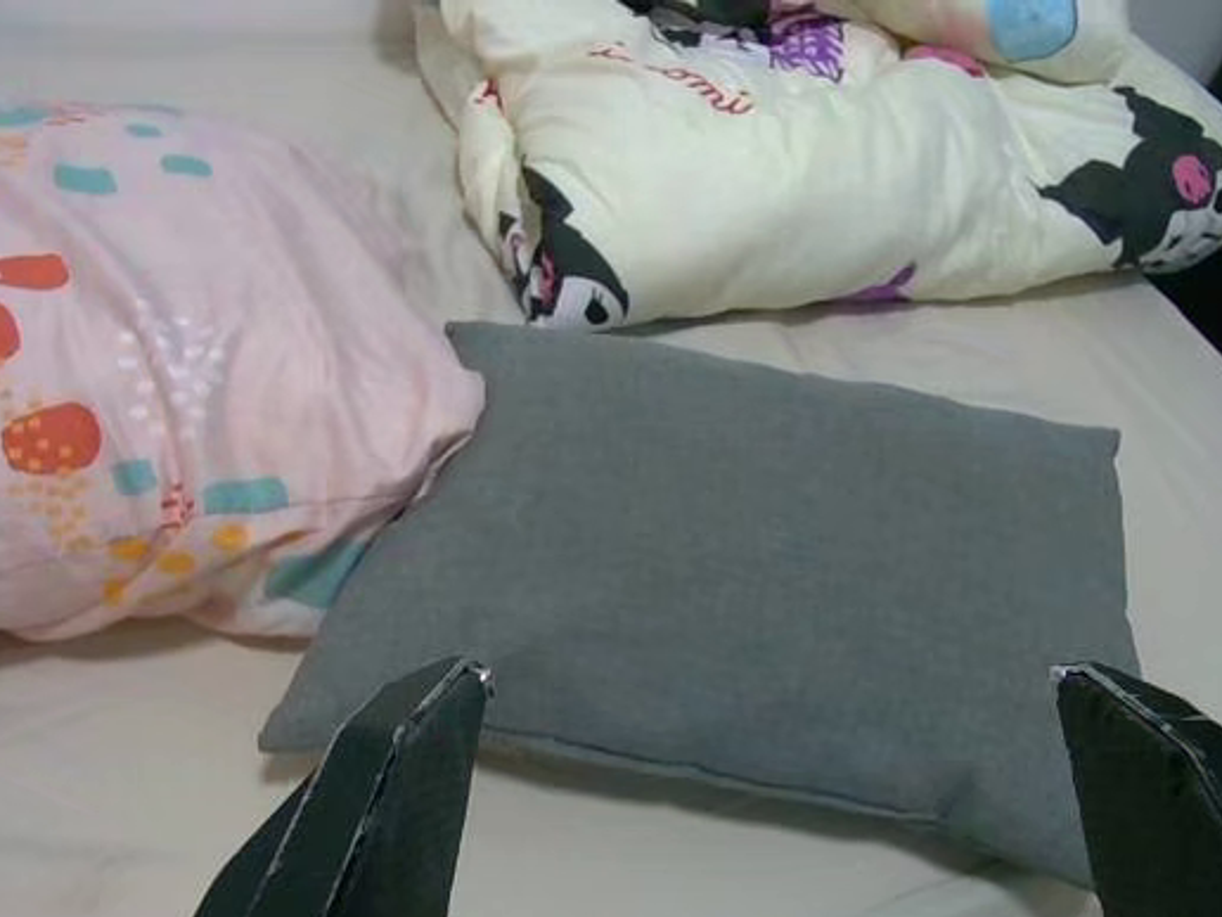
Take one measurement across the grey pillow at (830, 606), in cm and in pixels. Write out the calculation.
Real span ≈ 36.0 cm
Edges: (384, 533), (1132, 656)
Apparent span = √((1132 − 384)² + (656 − 533)²) = 758 px
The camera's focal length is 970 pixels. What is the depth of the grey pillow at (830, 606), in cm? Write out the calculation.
Distance from the camera = focal length × real span ÷ apparent span = 970 × 36.0 ÷ 758 = 46.1 cm
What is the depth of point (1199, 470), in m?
0.752
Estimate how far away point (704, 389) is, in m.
0.494
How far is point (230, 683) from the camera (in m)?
0.468
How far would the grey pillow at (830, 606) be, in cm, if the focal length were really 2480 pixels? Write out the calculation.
Distance from the camera = focal length × real span ÷ apparent span = 2480 × 36.0 ÷ 758 = 117.8 cm
